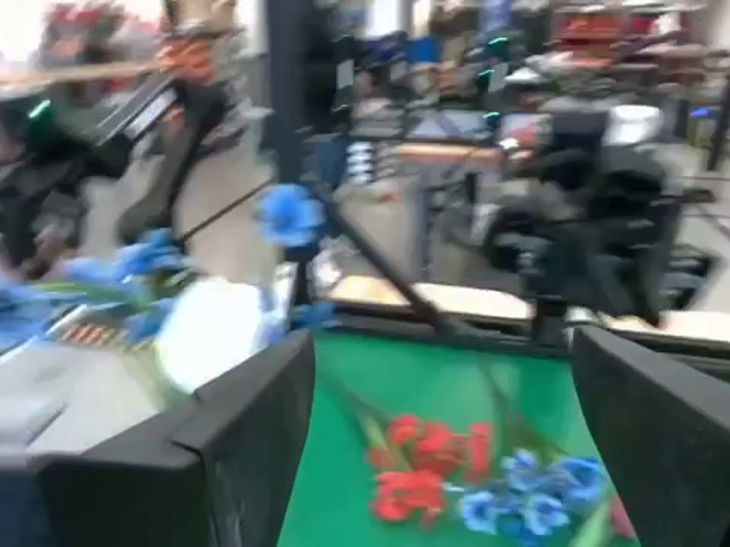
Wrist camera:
<question>Tell me the distance from the viewpoint to the point at <236, 23>. Reply in plain English.</question>
<answer>Around 465.1 centimetres.</answer>
<question>Tell me the distance from the viewpoint to the point at <712, 72>. Reply in plain English.</question>
<answer>Around 392.0 centimetres.</answer>
<question>Tell me the distance from the viewpoint to the point at <297, 496>. Reply in plain English.</question>
<answer>Around 47.4 centimetres.</answer>
<question>Tell me the distance from the viewpoint to the point at <634, 152>. Reply in plain English.</question>
<answer>Around 37.5 centimetres.</answer>
